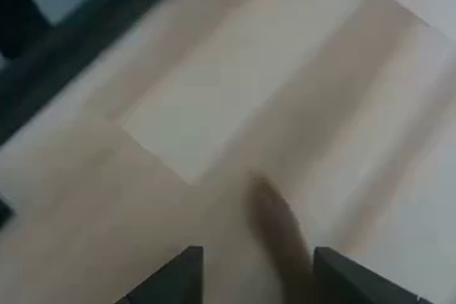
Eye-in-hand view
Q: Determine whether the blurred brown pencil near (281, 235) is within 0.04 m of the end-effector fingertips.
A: Yes.
